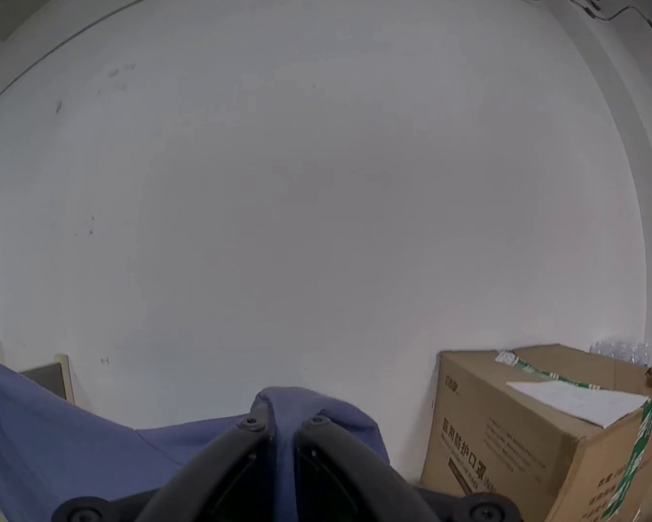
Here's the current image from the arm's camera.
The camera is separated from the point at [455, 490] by 48.3 cm.
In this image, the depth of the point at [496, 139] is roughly 91.5 cm.
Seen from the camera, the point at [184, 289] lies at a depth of 84.5 cm.
